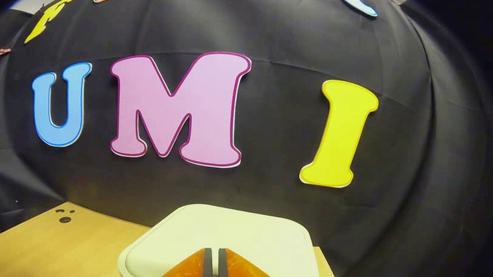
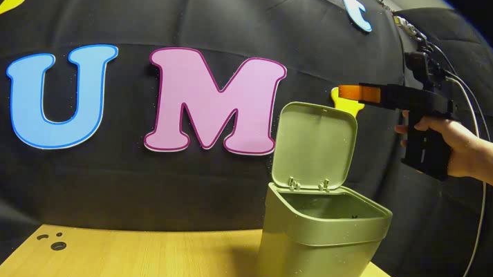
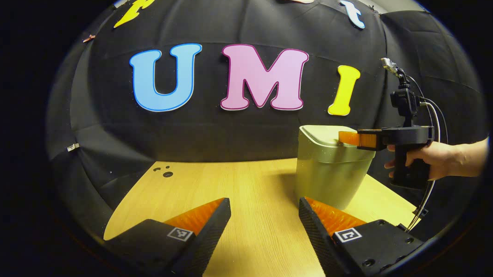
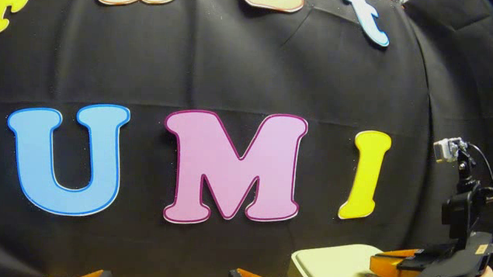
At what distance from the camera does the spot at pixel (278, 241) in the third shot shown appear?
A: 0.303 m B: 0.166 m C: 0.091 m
A
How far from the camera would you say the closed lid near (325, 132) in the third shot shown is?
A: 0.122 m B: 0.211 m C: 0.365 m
C
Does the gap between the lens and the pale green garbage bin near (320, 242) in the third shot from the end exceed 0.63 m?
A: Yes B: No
B
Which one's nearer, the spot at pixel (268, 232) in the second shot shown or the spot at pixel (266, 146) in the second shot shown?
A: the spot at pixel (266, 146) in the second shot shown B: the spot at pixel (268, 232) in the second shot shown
B
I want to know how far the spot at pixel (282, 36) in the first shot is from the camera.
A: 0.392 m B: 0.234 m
A
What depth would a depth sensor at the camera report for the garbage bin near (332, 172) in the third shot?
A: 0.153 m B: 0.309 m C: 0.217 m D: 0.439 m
B
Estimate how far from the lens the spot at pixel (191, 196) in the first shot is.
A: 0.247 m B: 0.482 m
B
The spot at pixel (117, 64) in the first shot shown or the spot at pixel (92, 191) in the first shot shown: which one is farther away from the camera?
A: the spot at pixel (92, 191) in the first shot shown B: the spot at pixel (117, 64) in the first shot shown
A
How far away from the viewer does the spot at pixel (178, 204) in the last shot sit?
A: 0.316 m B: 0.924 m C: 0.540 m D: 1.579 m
C
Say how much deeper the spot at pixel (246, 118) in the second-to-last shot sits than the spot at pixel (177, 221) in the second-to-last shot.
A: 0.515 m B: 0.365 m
A
